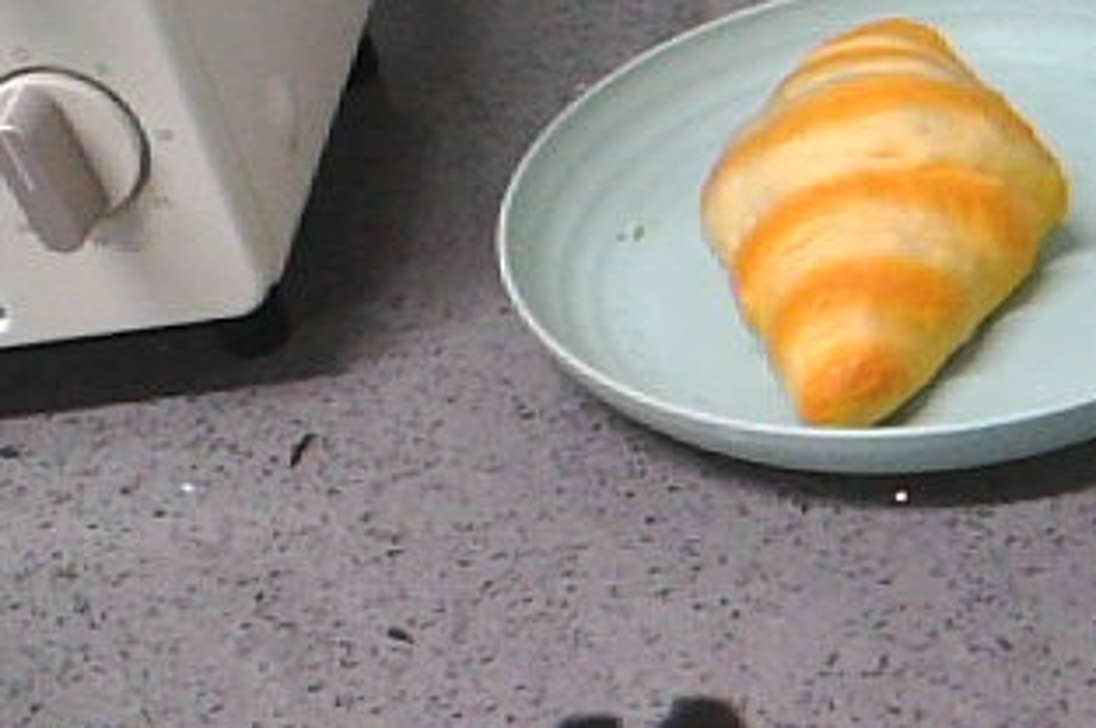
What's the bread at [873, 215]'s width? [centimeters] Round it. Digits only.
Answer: 8
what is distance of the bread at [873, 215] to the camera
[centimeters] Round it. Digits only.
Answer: 37
